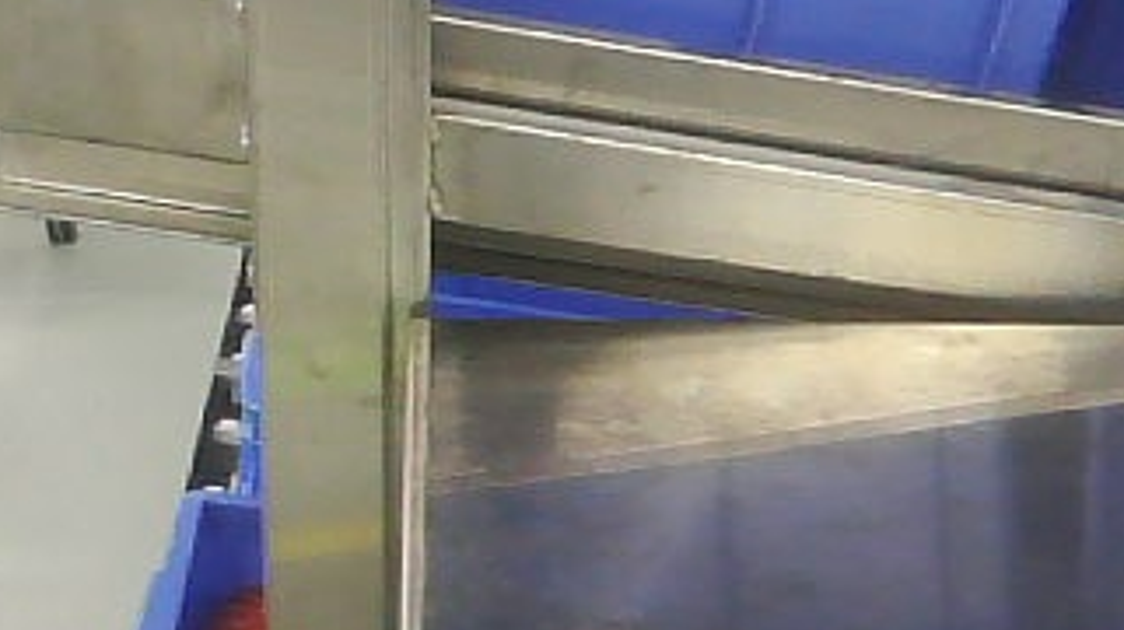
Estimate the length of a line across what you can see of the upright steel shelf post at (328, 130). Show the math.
True span ≈ 6.4 cm
Opposite edges: (253, 131), (432, 130)
Apparent span = √((432 − 253)² + (131 − 130)²) = 179 px
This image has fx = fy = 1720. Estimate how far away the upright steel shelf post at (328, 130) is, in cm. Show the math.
Depth = focal length × true span ÷ apparent span = 1720 × 6.4 ÷ 179 = 61.5 cm
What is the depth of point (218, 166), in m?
0.66
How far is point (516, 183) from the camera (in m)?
0.63
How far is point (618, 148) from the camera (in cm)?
62.7
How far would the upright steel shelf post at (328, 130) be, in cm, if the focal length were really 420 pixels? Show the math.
Depth = focal length × true span ÷ apparent span = 420 × 6.4 ÷ 179 = 15.0 cm
